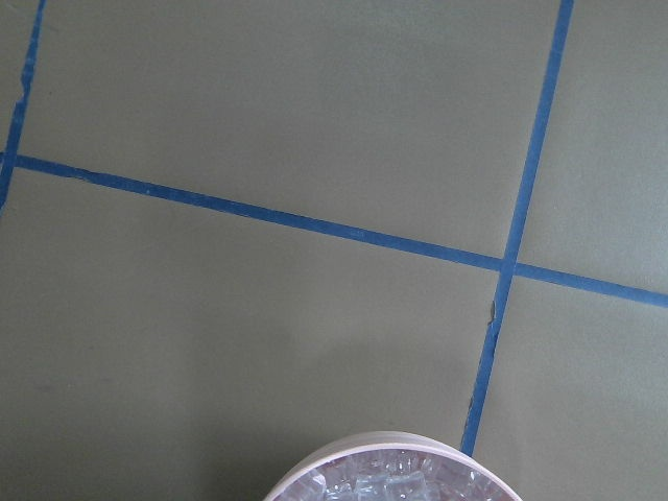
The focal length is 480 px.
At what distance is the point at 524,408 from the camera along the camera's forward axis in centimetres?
38.2

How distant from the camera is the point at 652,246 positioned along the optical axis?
38.1 centimetres

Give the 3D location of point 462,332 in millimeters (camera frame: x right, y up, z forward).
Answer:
(101, -66, 382)

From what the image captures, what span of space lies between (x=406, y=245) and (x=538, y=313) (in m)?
0.12

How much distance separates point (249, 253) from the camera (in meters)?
0.38

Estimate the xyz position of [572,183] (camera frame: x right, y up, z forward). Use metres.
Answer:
(0.187, 0.052, 0.381)

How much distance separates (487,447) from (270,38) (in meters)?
0.37

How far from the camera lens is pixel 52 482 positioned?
15.05 inches

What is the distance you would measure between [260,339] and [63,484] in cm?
19.5

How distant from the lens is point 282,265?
382 mm

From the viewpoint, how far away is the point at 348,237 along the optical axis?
15.04 inches

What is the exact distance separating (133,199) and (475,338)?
11.51 inches

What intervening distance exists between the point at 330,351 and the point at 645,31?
35.6cm

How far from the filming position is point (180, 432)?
0.38 metres

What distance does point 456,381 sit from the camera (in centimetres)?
38.2

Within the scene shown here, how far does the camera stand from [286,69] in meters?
0.38

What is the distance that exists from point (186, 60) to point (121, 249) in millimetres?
159

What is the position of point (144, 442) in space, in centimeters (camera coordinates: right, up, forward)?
(-15.1, -15.3, 38.3)
